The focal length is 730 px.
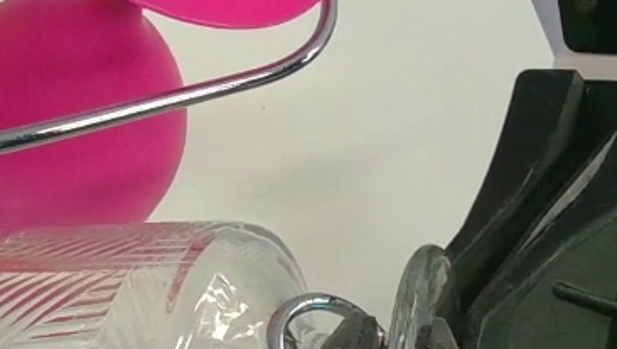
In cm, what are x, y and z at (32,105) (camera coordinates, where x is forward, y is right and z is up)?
(22.7, -7.8, 1.9)

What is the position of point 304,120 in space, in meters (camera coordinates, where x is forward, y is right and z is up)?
(0.635, -0.001, 0.045)

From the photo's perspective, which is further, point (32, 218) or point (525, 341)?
point (32, 218)

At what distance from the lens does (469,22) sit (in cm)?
84.2

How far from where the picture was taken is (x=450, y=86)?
77.9 centimetres

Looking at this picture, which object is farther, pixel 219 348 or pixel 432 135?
pixel 432 135

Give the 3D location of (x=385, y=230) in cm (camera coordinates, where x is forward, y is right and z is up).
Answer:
(64.7, 6.9, -5.0)

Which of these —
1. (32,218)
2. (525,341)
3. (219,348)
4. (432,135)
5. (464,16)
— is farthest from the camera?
(464,16)

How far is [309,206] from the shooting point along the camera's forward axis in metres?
0.60

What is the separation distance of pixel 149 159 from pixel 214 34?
37.0 cm

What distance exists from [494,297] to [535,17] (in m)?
0.84

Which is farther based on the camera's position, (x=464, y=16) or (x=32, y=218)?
(x=464, y=16)

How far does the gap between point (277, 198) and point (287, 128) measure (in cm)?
6.4

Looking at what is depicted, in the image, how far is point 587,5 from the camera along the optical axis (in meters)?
0.26

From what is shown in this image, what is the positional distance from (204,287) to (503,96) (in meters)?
0.72

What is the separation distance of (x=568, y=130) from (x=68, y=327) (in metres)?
0.16

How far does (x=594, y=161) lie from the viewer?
214 millimetres

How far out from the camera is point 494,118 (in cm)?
81.1

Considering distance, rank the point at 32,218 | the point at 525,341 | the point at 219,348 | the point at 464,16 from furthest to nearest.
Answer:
the point at 464,16
the point at 32,218
the point at 525,341
the point at 219,348

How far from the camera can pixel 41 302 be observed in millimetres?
172

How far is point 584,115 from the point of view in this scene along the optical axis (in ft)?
0.79

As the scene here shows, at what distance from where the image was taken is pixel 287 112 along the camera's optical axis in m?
0.63

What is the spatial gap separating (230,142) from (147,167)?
1.076 feet
